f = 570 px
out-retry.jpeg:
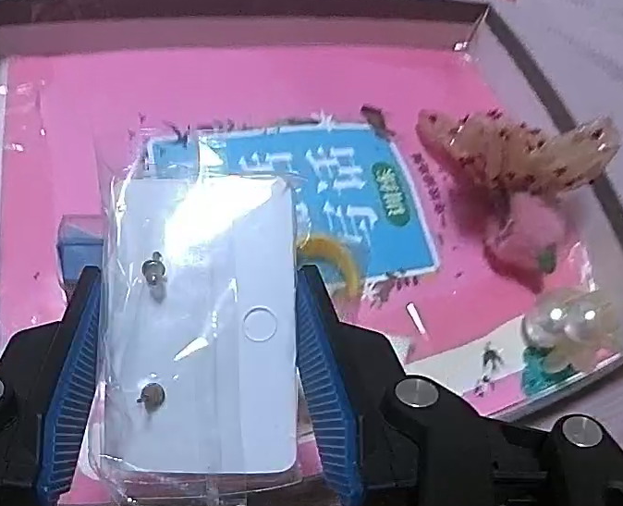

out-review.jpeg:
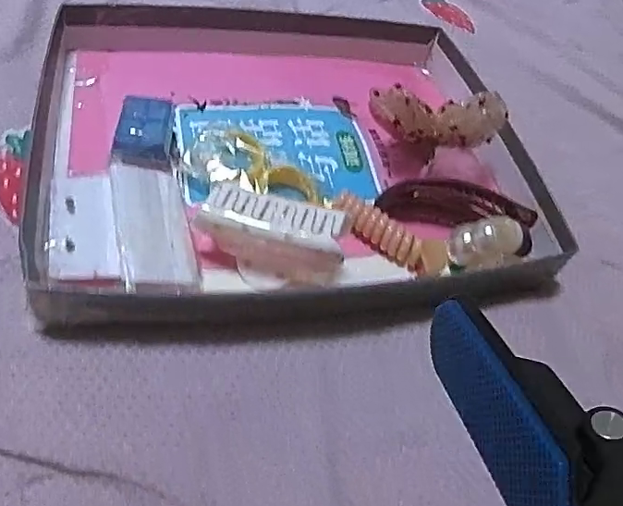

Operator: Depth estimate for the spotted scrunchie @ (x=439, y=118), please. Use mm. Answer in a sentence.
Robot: The distance between the lens and the spotted scrunchie @ (x=439, y=118) is 345 mm.
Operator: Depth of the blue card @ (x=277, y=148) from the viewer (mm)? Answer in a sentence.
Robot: Along the camera's viewing axis, the blue card @ (x=277, y=148) is 352 mm out.
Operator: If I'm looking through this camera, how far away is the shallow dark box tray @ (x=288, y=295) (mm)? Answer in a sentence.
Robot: From where the picture was taken, the shallow dark box tray @ (x=288, y=295) is about 256 mm away.
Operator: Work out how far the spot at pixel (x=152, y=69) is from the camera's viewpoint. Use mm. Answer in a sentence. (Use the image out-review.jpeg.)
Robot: The spot at pixel (x=152, y=69) lies at roughly 370 mm from the camera.
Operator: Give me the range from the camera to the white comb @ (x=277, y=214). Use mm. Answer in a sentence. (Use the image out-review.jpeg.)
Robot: From where the picture was taken, the white comb @ (x=277, y=214) is about 277 mm away.
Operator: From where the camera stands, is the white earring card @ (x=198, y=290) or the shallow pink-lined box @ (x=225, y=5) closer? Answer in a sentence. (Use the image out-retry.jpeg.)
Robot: Of the two, the white earring card @ (x=198, y=290) and the shallow pink-lined box @ (x=225, y=5), the one nearest the camera is the white earring card.
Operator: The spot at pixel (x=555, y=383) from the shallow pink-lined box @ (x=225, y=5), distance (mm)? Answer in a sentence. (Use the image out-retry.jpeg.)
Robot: As the crow flies, the spot at pixel (x=555, y=383) to the shallow pink-lined box @ (x=225, y=5) is 250 mm.
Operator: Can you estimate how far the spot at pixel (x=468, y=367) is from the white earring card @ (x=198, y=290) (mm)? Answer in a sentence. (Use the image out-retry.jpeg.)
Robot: Between the white earring card @ (x=198, y=290) and the spot at pixel (x=468, y=367), the distance is 162 mm.
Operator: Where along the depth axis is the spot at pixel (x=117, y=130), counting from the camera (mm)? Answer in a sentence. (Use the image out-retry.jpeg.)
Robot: The spot at pixel (x=117, y=130) is at a depth of 248 mm.
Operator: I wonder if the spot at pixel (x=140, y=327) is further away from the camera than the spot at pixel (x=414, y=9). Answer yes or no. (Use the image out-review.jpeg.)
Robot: no
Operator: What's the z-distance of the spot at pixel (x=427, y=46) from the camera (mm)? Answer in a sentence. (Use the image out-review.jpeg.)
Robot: In camera coordinates, the spot at pixel (x=427, y=46) has a depth of 450 mm.
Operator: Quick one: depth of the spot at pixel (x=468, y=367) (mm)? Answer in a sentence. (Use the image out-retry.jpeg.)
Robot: The distance between the camera and the spot at pixel (x=468, y=367) comes out to 241 mm.
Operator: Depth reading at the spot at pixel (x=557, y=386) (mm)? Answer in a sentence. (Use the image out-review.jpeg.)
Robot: The depth of the spot at pixel (x=557, y=386) is 89 mm.
